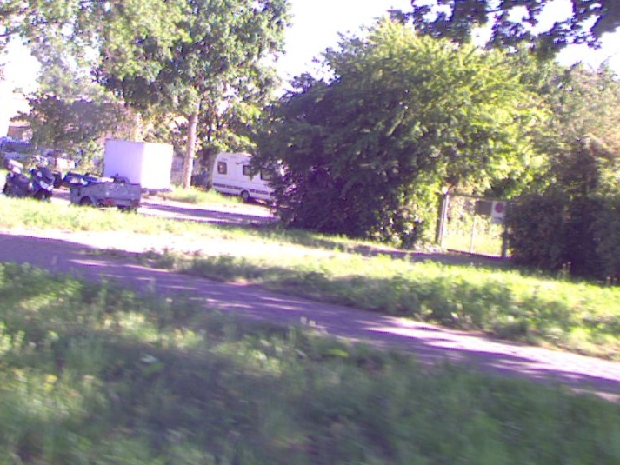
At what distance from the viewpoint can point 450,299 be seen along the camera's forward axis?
1029 centimetres

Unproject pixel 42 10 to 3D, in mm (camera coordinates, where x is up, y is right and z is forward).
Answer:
(3650, -4583, 14290)

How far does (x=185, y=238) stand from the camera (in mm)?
15916

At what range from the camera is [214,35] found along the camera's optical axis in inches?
1480

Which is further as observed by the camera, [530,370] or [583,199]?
[583,199]

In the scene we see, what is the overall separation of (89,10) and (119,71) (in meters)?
2.32

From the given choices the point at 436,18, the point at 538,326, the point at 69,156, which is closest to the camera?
the point at 538,326

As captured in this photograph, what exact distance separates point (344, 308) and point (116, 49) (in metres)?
8.33

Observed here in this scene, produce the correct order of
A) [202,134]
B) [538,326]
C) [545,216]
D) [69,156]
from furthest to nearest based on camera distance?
[202,134] > [69,156] > [545,216] > [538,326]

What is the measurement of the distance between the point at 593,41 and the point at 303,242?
34.0 ft

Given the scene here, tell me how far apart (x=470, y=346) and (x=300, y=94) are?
14824 millimetres

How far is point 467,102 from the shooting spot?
2003 centimetres

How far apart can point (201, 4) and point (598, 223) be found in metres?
24.6

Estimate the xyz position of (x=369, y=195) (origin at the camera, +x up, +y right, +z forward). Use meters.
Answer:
(0.96, 1.52, 22.66)

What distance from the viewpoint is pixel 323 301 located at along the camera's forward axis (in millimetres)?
9562

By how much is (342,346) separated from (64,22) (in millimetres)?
11312

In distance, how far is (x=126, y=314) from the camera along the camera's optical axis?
6822mm

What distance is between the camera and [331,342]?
21.4 ft

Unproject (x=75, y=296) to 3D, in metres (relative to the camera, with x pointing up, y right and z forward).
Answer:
(-0.52, -1.99, 7.15)

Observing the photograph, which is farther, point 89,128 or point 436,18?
point 89,128

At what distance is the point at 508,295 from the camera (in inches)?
417

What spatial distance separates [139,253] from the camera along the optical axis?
39.6 ft

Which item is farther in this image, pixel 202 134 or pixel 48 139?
pixel 202 134
